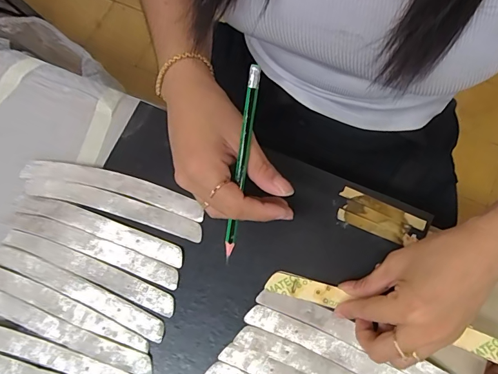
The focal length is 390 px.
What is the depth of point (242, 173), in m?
0.284
